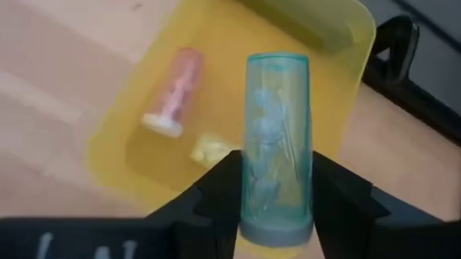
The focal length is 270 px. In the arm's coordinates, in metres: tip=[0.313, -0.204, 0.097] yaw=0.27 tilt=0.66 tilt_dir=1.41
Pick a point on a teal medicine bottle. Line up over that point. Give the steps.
Teal medicine bottle: pixel (276, 115)
Going straight down, the gripper lands at: (274, 168)
Error right in the image ≈ -0.009 m
Error up in the image ≈ 0.015 m
Image right, in the arm's axes = (cos(yaw), sin(yaw)) = (cos(0.27), sin(0.27)) = (0.964, 0.267)
Image up, in the arm's axes = (-sin(yaw), cos(yaw)) = (-0.267, 0.964)
Move = error right × image right + error up × image up = -0.009 × (0.964, 0.267) + 0.015 × (-0.267, 0.964) = (-0.013, 0.012) m
Target = tip + move = (0.313, -0.204) + (-0.013, 0.012) = (0.300, -0.192) m
Distance to move = √((-0.013)² + 0.012²) = 0.018 m
Lined up already (within 0.02 m)? 0.018 < 0.02, so yes
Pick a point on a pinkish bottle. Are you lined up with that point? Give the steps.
Pinkish bottle: pixel (174, 93)
Going straight down, the gripper lands at: (274, 168)
Error right in the image ≈ -0.038 m
Error up in the image ≈ 0.054 m
Image right, in the arm's axes = (cos(yaw), sin(yaw)) = (cos(0.27), sin(0.27)) = (0.964, 0.267)
Image up, in the arm's axes = (-sin(yaw), cos(yaw)) = (-0.267, 0.964)
Move = error right × image right + error up × image up = -0.038 × (0.964, 0.267) + 0.054 × (-0.267, 0.964) = (-0.051, 0.042) m
Target = tip + move = (0.313, -0.204) + (-0.051, 0.042) = (0.262, -0.162) m
Distance to move = √((-0.051)² + 0.042²) = 0.066 m
Lined up (within 0.02 m)? 0.066 ≥ 0.02, so no
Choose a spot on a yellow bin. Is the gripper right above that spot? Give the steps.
Yellow bin: pixel (232, 64)
Going straight down, the gripper lands at: (274, 168)
Error right in the image ≈ 0.007 m (measured parallel to the ground, though from here the point appears left of the landing spot)
Error up in the image ≈ 0.092 m
Image right, in the arm's axes = (cos(yaw), sin(yaw)) = (cos(0.27), sin(0.27)) = (0.964, 0.267)
Image up, in the arm's axes = (-sin(yaw), cos(yaw)) = (-0.267, 0.964)
Move = error right × image right + error up × image up = 0.007 × (0.964, 0.267) + 0.092 × (-0.267, 0.964) = (-0.018, 0.091) m
Target = tip + move = (0.313, -0.204) + (-0.018, 0.091) = (0.295, -0.113) m
Distance to move = √((-0.018)² + 0.091²) = 0.093 m
Lined up (within 0.02 m)? 0.093 ≥ 0.02, so no
